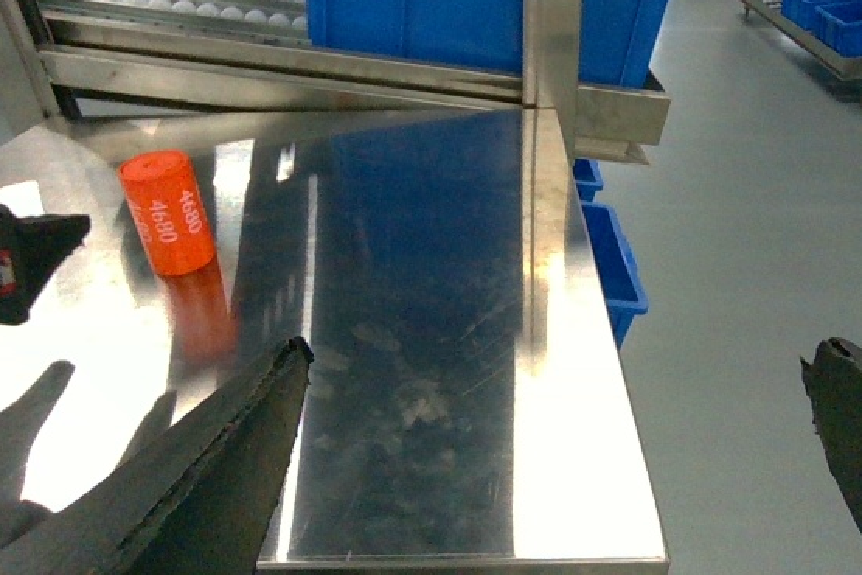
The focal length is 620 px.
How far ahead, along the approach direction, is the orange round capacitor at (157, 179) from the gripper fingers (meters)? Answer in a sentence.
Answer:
Depth-wise, along the approach, the orange round capacitor at (157, 179) lies in front of the fingers by 0.30 m.
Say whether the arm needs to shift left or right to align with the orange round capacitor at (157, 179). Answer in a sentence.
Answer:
The side of the gripper that the orange round capacitor at (157, 179) is on is the left.
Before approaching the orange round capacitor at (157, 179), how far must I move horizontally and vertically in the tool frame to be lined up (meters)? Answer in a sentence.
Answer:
Aligning the claw with the orange round capacitor at (157, 179) in the end effector's frame takes 0.25 m to the left and 0.12 m down.
